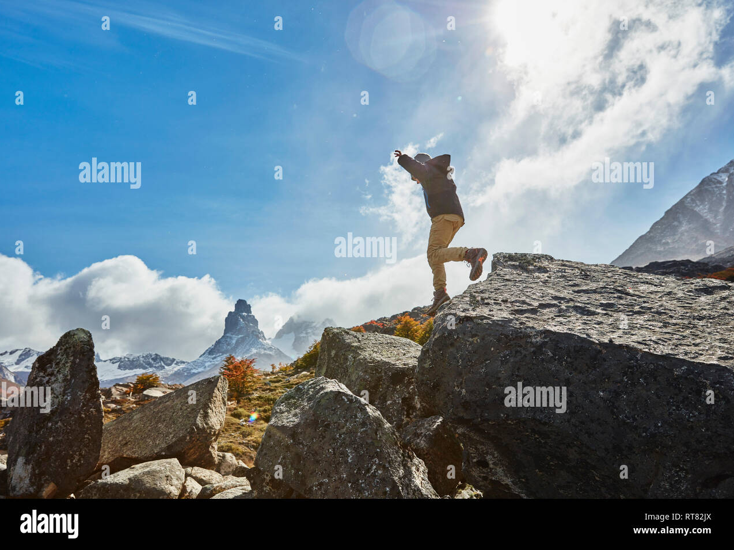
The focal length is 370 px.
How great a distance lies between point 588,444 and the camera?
409 cm

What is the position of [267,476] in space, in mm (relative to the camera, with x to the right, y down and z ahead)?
(-1241, 2525, 4691)

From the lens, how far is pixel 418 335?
1451 cm

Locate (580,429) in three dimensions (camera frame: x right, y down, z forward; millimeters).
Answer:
(2341, 1693, 4106)

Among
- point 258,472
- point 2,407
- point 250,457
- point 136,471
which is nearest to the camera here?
point 258,472

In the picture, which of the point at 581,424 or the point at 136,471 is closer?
the point at 581,424

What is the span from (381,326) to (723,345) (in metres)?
18.9

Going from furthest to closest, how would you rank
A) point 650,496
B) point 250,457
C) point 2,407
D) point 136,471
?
point 2,407
point 250,457
point 136,471
point 650,496

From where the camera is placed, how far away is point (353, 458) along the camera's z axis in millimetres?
4281

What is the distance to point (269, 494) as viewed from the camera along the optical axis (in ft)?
15.2

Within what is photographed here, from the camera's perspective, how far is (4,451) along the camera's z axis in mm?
8230

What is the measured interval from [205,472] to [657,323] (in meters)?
7.48

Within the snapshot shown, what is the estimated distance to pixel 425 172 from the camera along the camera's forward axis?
990 cm

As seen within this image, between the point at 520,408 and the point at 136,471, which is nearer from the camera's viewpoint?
the point at 520,408

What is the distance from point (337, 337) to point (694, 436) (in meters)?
6.18

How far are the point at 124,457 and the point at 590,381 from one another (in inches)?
299

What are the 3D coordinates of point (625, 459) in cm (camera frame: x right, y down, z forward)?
(276, 197, 401)

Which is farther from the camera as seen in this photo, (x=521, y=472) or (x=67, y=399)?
(x=67, y=399)

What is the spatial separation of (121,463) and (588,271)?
362 inches

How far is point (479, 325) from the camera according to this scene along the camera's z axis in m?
4.75

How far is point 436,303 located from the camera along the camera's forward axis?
990cm

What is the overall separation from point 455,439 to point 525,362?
2179 mm
